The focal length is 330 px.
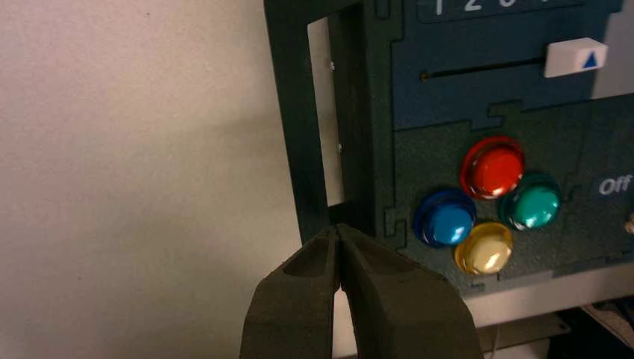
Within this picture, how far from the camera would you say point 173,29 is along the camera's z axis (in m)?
0.197

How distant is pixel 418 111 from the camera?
141mm

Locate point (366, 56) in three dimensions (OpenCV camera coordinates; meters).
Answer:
(0.020, -0.051, 0.130)

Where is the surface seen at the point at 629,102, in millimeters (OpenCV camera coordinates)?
(151, -39, 156)

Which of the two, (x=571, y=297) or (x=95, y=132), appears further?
(x=571, y=297)

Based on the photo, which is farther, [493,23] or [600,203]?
[600,203]

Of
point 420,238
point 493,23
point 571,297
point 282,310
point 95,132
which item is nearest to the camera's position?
point 282,310

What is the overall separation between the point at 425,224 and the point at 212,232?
16.0cm

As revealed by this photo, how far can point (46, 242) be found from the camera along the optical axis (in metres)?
0.229

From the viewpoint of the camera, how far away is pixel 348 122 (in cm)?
17.9

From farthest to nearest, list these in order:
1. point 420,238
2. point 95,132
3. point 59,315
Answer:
point 59,315
point 95,132
point 420,238

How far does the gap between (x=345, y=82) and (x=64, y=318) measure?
280 mm

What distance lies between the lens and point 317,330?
69 mm

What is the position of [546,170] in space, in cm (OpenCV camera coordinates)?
(11.7, -0.6, 16.3)

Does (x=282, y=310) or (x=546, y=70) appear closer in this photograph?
(x=282, y=310)

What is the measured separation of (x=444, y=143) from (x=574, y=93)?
6.6 cm

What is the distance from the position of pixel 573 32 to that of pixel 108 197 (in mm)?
281

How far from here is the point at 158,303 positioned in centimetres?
26.1

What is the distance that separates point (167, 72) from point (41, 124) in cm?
8.6

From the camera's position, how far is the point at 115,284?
0.249m

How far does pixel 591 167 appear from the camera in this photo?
0.547 feet

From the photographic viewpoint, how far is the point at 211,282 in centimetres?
26.2

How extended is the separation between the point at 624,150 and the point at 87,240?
0.338m
